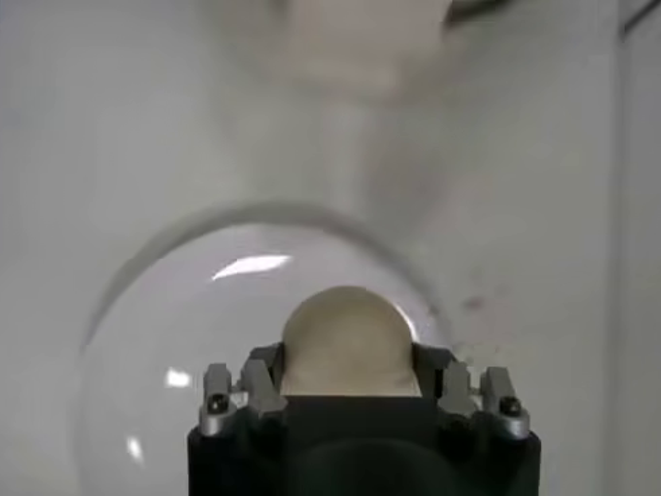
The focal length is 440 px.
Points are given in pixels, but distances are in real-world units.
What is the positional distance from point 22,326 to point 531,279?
0.46m

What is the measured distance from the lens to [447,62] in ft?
1.44

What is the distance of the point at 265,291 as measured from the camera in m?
0.39

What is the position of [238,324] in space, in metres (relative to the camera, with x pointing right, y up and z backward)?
(-0.080, -0.067, -0.387)

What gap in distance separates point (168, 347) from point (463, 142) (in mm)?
335

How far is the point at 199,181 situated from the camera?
0.39 m

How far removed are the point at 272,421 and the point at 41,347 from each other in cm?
31.3

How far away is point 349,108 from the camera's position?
0.42 meters

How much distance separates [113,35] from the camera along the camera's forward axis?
15.22 inches

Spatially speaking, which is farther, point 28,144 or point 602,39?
point 602,39

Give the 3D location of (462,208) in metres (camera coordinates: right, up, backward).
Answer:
(0.129, 0.039, -0.431)

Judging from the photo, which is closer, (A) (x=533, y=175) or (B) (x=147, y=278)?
(B) (x=147, y=278)

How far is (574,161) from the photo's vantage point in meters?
0.45

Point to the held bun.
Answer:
(348, 341)

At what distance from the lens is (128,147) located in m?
0.38

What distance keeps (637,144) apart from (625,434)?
0.29 m

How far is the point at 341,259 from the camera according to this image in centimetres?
38.3

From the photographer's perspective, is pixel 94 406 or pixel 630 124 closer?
pixel 94 406
